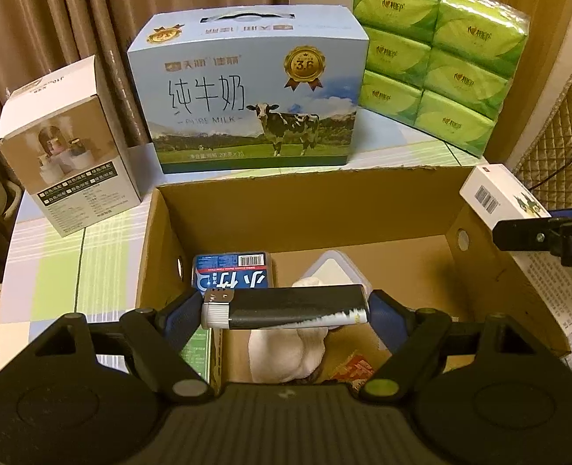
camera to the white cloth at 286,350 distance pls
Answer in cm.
26.3 centimeters
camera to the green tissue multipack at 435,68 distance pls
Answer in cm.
41.1 centimeters
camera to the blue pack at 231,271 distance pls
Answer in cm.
32.9 centimeters
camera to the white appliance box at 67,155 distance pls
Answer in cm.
30.0 centimeters
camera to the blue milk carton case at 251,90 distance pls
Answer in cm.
35.1 centimeters
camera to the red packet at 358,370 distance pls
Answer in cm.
29.7 centimeters
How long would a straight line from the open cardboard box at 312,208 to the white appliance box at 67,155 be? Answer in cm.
27.8 centimeters
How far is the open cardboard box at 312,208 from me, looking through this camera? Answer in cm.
31.7 centimeters
